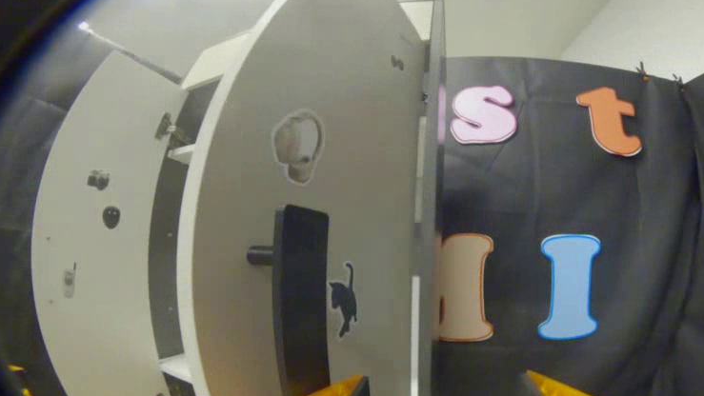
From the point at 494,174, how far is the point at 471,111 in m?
0.237

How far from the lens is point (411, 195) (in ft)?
1.129

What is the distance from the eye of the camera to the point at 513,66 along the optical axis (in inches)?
32.25

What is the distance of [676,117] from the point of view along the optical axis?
53.1cm

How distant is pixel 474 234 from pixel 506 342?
0.346m

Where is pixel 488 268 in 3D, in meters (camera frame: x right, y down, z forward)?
(0.345, 0.202, 0.699)

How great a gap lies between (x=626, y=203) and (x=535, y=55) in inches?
72.96

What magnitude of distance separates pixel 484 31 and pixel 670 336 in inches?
87.97

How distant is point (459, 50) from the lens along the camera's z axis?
194.6 cm

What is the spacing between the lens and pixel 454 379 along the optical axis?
657 millimetres

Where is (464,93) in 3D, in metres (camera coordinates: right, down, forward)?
(0.316, -0.377, 0.847)

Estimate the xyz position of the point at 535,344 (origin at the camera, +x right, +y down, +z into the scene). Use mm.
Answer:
(470, 433, 604)

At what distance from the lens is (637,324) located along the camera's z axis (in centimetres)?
48.2

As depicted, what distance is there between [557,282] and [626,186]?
0.382m

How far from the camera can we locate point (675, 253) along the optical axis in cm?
46.9

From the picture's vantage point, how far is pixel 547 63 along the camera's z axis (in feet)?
2.560

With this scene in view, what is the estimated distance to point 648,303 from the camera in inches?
18.88

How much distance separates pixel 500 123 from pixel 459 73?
24.7 cm
